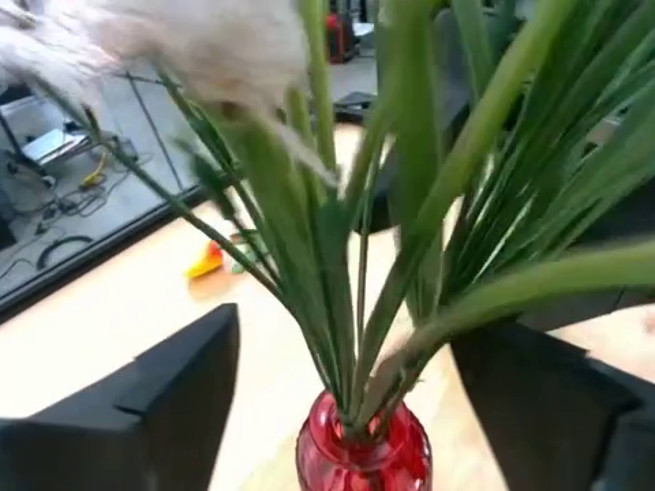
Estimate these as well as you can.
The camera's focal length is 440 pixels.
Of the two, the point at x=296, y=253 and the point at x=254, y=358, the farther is the point at x=254, y=358.
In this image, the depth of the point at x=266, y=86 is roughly 75 mm.
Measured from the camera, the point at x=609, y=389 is 65 mm away.
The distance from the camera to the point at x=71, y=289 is 445 mm.
